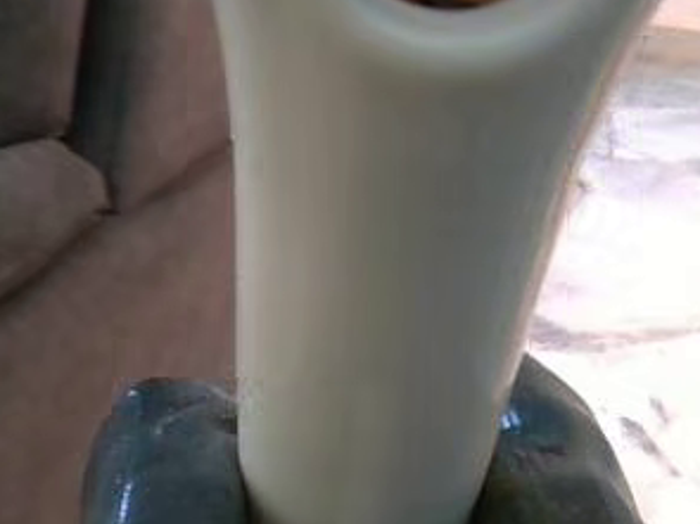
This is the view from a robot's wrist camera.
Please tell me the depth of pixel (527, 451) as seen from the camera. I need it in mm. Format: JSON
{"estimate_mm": 78}
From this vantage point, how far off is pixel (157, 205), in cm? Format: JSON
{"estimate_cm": 83.9}
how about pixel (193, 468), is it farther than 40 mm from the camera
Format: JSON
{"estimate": true}
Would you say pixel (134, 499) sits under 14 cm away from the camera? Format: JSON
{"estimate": true}
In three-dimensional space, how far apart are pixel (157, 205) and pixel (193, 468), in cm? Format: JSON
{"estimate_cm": 78.4}
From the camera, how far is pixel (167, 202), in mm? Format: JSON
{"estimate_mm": 847}
